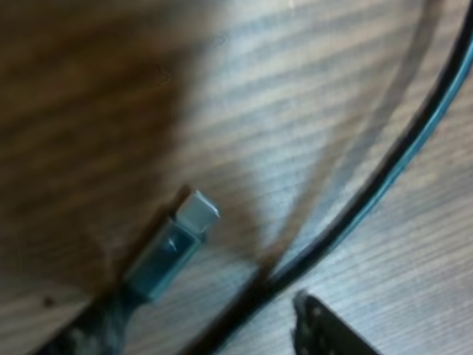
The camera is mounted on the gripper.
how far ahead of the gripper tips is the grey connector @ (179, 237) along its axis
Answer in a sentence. The fingertips would draw even with the grey connector @ (179, 237) after a forward move of 0.9 cm.
